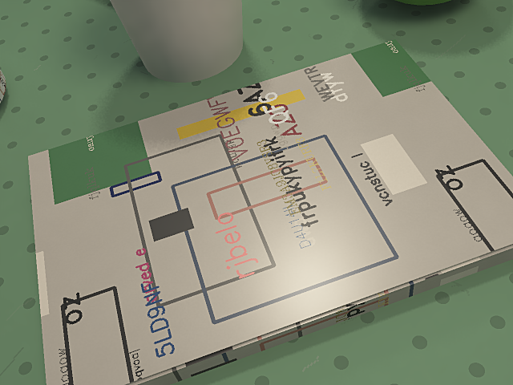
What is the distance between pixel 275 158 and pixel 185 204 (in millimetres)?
43

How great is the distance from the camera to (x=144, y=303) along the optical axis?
0.21 m

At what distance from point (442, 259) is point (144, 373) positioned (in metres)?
0.11

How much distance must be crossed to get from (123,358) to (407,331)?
9.8cm

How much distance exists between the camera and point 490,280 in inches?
8.30

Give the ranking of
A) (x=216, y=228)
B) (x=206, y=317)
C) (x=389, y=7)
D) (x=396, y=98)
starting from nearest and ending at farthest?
(x=206, y=317) → (x=216, y=228) → (x=396, y=98) → (x=389, y=7)

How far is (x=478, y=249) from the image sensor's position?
0.21m

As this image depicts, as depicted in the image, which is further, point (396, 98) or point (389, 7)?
point (389, 7)

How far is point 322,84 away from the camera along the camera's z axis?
27.7cm

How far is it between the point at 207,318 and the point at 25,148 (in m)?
0.14

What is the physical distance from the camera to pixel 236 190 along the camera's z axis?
0.794 ft

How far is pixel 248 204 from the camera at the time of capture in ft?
0.78

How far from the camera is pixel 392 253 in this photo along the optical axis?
213 mm

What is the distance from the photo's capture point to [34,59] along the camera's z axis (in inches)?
13.39

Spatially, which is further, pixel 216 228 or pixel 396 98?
pixel 396 98

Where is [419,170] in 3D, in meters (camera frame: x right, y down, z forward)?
(0.065, -0.009, 0.236)

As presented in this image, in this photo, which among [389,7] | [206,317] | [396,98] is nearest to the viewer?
[206,317]

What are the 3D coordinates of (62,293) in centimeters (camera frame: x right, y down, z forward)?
(-7.3, 3.8, 22.1)

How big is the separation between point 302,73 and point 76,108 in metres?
0.12

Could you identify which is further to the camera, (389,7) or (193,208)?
(389,7)

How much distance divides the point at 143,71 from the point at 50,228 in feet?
0.37

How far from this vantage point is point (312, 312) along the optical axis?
0.20 metres

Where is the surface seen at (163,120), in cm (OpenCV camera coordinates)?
(-4.3, -3.4, 27.6)
